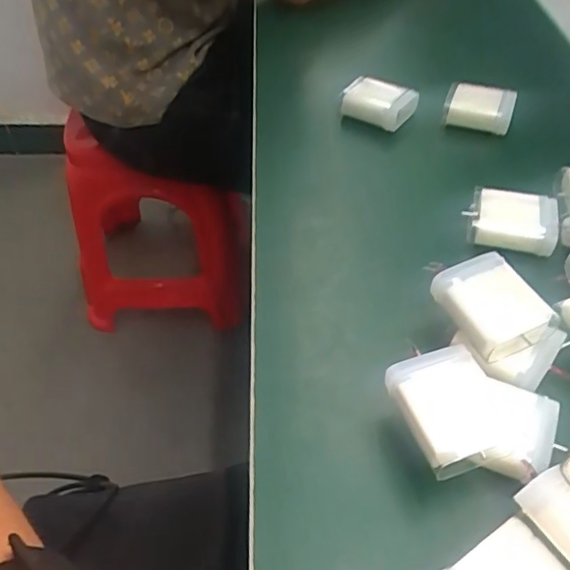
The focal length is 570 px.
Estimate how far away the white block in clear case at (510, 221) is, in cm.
35.6
